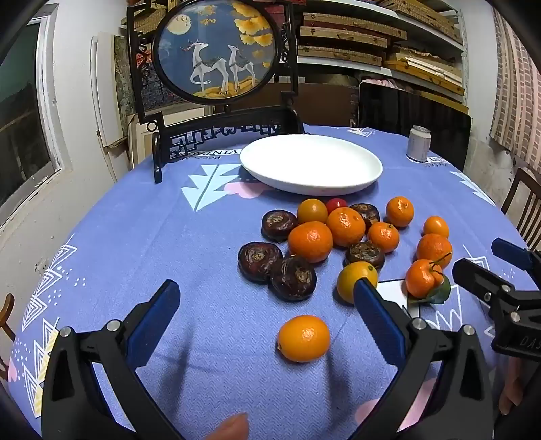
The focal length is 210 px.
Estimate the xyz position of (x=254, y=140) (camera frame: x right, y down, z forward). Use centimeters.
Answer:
(-3.6, -21.0, 51.9)

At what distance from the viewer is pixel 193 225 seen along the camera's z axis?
26.0 cm

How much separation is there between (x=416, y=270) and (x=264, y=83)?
0.492 metres

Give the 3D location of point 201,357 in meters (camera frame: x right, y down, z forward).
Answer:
(-0.052, 0.107, 0.131)

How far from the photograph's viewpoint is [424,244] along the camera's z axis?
0.580ft

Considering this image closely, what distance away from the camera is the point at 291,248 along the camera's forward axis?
0.629ft

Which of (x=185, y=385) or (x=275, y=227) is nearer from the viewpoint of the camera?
(x=185, y=385)

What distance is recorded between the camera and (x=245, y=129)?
0.486 meters

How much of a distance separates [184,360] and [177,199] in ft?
0.814

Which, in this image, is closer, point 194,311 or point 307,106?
point 194,311

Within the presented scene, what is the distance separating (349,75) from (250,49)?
1020 mm

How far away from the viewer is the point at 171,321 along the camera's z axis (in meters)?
0.155

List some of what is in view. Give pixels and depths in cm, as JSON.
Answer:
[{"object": "empty white oval plate", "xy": [311, 164], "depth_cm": 38.2}, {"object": "black framed round deer screen", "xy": [216, 51], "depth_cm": 33.9}, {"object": "lone kumquat", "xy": [303, 338], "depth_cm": 11.8}, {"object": "leafy mandarin", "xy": [424, 278], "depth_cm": 14.6}, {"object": "drink can", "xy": [418, 143], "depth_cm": 40.7}]

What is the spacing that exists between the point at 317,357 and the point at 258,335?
0.052m

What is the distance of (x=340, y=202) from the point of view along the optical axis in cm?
24.5

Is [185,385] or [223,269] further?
[223,269]

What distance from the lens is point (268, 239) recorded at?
236mm

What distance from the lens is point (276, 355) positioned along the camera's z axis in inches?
5.26
